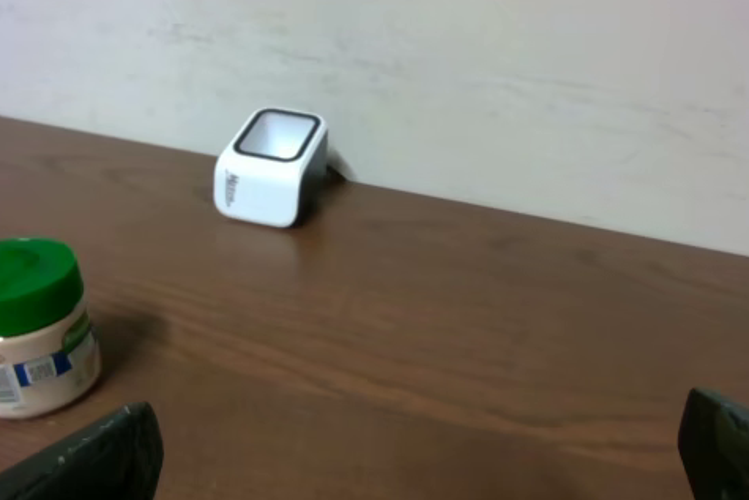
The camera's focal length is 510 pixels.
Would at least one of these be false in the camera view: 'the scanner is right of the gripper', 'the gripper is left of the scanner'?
yes
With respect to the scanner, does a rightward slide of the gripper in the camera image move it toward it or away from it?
away from it
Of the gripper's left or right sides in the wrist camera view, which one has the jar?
left
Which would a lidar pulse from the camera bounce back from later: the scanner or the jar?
the scanner
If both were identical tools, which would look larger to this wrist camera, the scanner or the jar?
the jar
